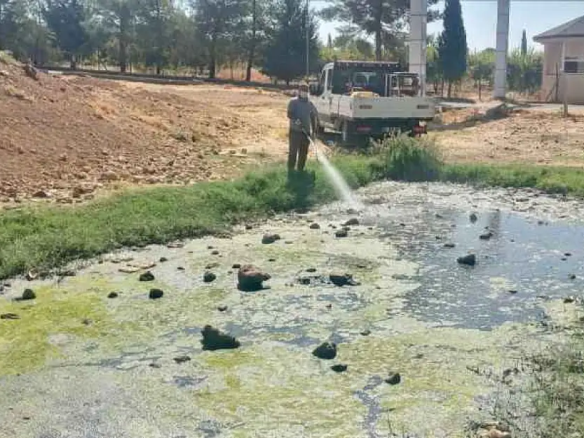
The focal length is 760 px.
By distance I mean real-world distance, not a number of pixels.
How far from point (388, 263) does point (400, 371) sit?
10.6 ft

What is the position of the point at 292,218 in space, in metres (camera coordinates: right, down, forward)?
(0.00, -0.01, 11.67)

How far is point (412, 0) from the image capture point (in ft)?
87.5

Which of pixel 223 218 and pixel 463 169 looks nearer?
pixel 223 218

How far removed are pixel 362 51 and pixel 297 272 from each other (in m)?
44.8

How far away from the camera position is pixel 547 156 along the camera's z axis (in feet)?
57.6

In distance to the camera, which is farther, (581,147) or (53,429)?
(581,147)

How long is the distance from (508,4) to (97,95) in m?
20.2

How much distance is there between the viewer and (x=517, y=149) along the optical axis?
61.6 ft

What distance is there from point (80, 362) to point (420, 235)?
569cm

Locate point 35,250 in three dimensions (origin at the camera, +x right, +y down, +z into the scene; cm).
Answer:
(-292, 36, 863)

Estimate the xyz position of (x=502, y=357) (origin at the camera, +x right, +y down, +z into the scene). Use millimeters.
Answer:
(1620, 1064, 5803)

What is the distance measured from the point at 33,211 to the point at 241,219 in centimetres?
293

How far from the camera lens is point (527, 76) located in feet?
140

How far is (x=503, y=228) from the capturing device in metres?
10.7

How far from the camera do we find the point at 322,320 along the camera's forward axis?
6720 mm

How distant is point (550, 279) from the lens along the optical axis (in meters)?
7.96

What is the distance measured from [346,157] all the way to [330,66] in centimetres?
450

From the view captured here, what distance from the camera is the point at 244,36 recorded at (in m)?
52.2

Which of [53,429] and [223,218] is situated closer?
[53,429]

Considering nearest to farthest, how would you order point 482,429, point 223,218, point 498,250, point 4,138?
1. point 482,429
2. point 498,250
3. point 223,218
4. point 4,138

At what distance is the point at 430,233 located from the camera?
10.5m

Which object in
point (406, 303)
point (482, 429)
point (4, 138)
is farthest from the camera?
point (4, 138)
